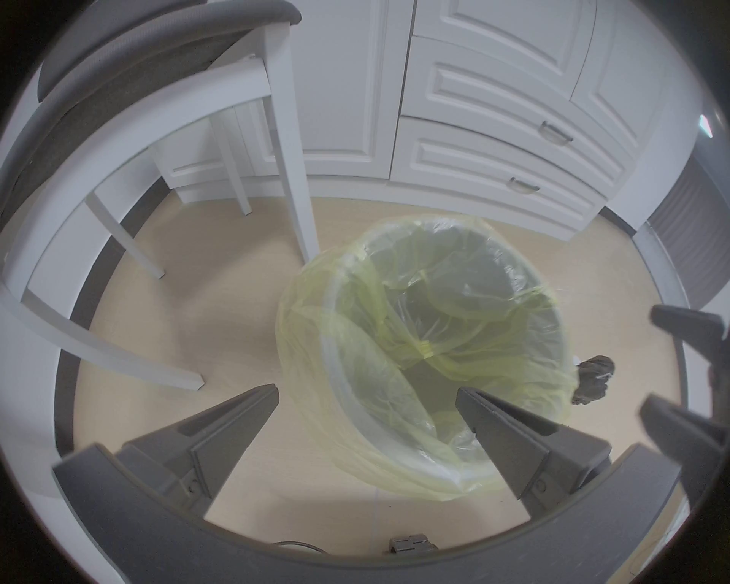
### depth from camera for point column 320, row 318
About 13.6 cm.

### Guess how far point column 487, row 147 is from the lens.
Approximately 37.6 cm.

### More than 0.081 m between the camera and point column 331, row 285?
yep

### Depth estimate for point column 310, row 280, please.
The depth is 16.2 cm.

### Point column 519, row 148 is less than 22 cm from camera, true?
nope

